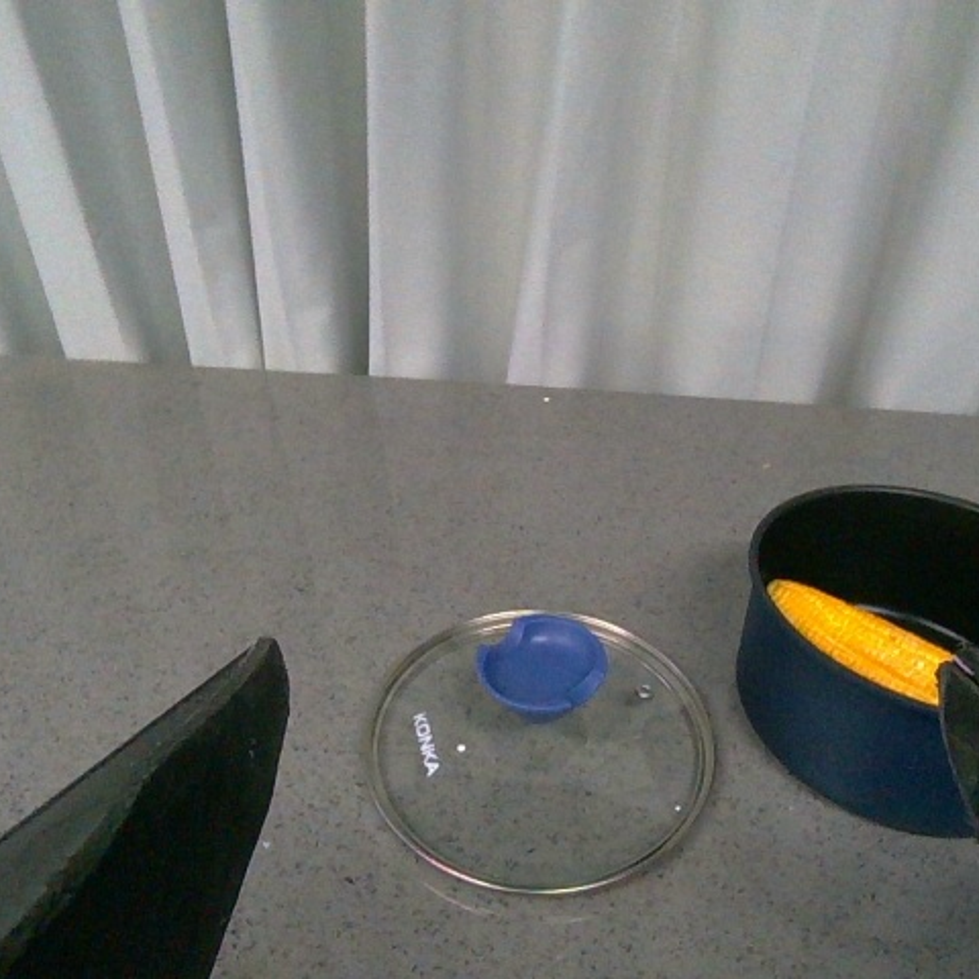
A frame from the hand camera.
Q: If you cut the photo vertically between the corn at (x=855, y=637) and the lid at (x=529, y=784), would the lid at (x=529, y=784) be on the right-hand piece?
A: No
Q: Looking from the camera, on which side of the corn at (x=855, y=637) would you find the lid at (x=529, y=784), right or left?
A: Left
Q: If the robot turns its camera a little to the right, does the pot at (x=947, y=565) move toward the middle of the view?
A: Yes
